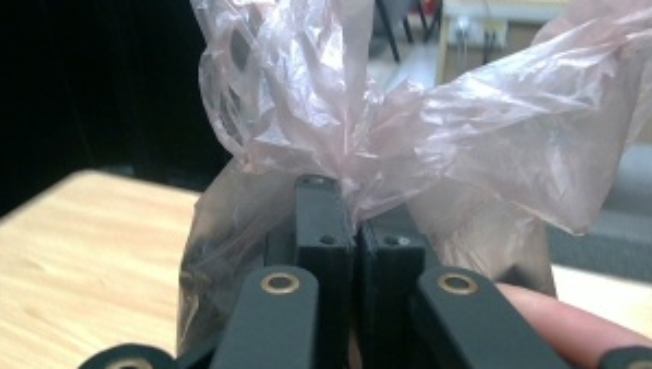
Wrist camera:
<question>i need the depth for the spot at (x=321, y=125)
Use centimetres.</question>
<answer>The depth is 10.6 centimetres.</answer>
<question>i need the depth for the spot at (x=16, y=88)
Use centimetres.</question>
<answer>The depth is 112.0 centimetres.</answer>
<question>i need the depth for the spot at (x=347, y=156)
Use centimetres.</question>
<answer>The depth is 10.5 centimetres.</answer>
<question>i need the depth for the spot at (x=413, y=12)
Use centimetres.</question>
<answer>The depth is 399.8 centimetres.</answer>
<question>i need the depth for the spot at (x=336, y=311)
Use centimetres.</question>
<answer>The depth is 8.1 centimetres.</answer>
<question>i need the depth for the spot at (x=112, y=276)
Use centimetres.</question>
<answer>The depth is 51.3 centimetres.</answer>
